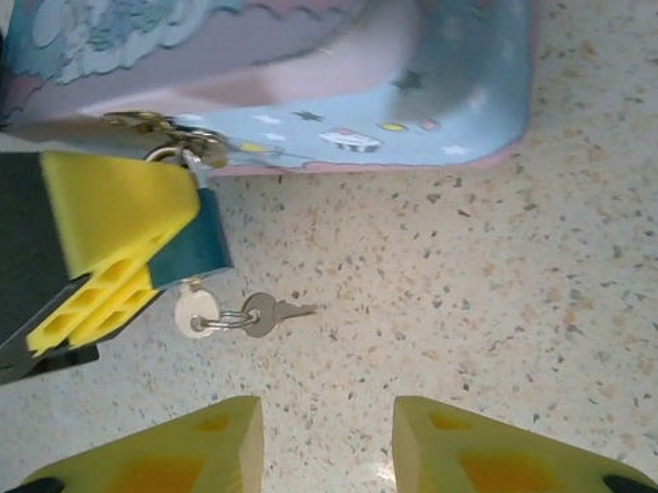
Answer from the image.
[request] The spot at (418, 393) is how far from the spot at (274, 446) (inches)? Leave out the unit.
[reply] 2.9
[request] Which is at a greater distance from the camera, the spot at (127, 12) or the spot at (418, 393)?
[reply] spot at (418, 393)
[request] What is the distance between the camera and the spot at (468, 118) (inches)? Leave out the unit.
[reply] 4.6
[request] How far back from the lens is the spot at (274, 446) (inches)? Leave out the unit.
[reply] 8.7
